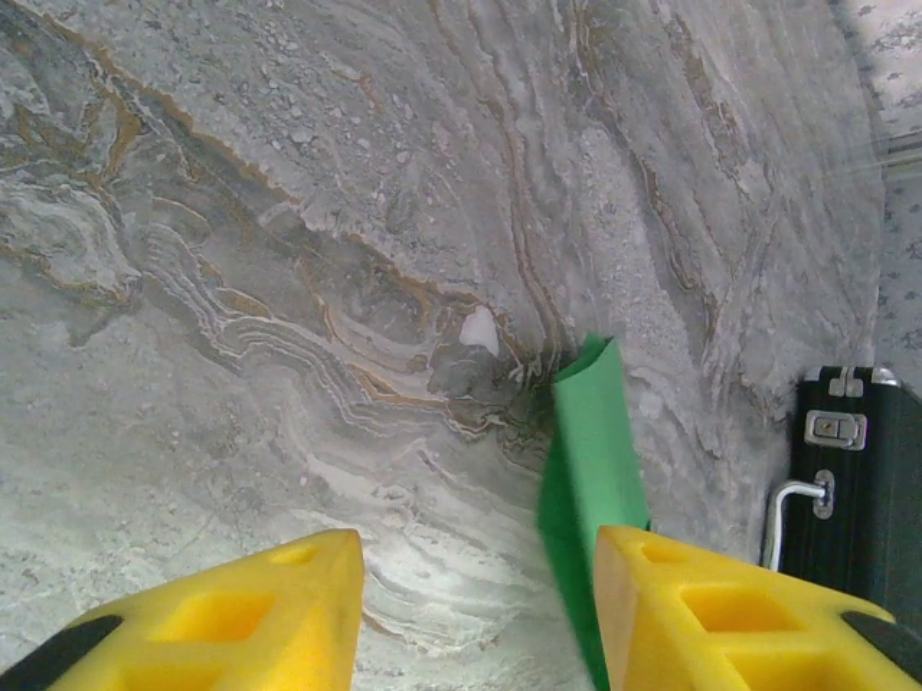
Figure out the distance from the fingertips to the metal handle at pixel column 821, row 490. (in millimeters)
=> ~423 millimeters
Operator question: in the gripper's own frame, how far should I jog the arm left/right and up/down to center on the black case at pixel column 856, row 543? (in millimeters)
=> right: 274 millimeters, down: 229 millimeters
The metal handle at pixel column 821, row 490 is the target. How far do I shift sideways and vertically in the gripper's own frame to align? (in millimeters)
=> right: 259 millimeters, down: 205 millimeters
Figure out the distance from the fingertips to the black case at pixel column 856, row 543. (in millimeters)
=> ~428 millimeters
